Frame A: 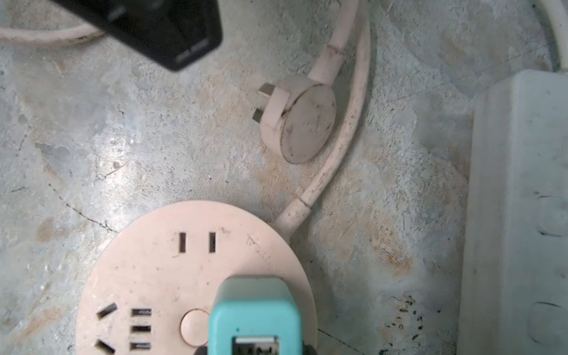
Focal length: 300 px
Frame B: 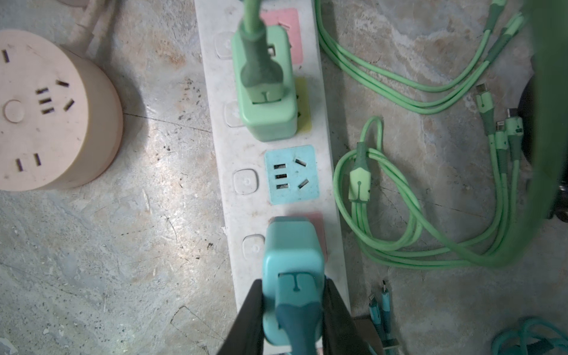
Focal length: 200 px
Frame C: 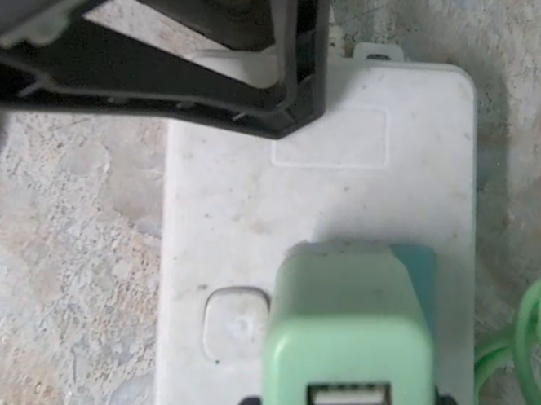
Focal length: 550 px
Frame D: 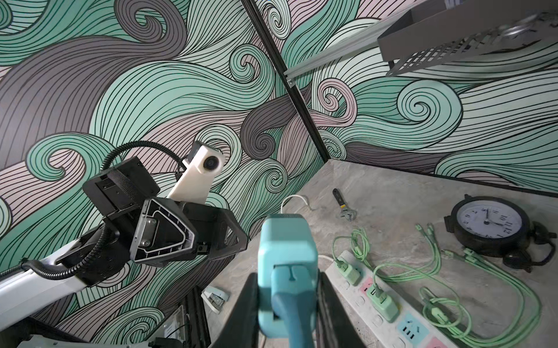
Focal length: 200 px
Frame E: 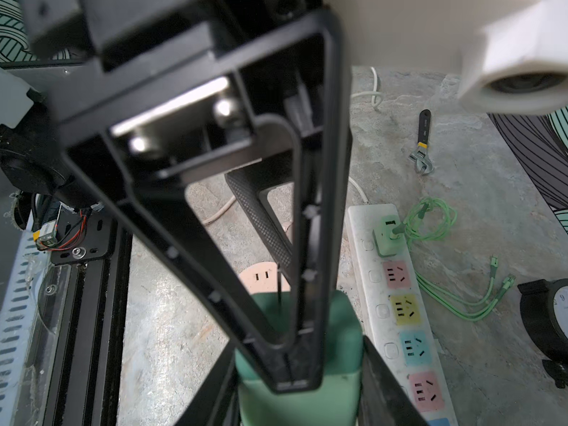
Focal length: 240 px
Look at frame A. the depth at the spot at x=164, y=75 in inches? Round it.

Approximately 6 in.

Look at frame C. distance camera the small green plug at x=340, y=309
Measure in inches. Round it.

Approximately 3 in.

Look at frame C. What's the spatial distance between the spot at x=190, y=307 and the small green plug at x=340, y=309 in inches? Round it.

Approximately 2 in.

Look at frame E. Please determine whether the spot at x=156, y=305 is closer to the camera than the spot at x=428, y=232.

Yes.

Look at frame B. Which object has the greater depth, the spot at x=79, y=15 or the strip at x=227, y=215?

The spot at x=79, y=15.

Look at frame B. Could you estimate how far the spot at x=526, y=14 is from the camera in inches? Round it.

Approximately 6 in.

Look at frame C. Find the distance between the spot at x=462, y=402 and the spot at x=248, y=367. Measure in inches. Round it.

Approximately 2 in.

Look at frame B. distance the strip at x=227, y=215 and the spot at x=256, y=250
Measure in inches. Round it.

Approximately 1 in.

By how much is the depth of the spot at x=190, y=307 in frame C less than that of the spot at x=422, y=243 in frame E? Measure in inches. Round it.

10 in.

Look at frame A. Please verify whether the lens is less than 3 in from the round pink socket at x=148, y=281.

No.

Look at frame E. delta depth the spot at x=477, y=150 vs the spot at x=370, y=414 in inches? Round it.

Approximately 15 in.

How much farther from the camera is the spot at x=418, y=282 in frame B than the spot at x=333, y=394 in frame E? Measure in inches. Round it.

4 in.

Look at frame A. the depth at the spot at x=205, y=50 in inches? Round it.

Approximately 3 in.

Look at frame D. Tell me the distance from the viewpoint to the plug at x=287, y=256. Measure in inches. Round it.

Approximately 3 in.

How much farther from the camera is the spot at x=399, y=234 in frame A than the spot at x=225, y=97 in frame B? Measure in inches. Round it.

1 in.

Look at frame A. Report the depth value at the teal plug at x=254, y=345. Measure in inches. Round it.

Approximately 3 in.

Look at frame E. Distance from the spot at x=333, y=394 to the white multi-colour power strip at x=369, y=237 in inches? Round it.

Approximately 12 in.

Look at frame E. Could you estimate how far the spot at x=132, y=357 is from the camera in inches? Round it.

Approximately 12 in.

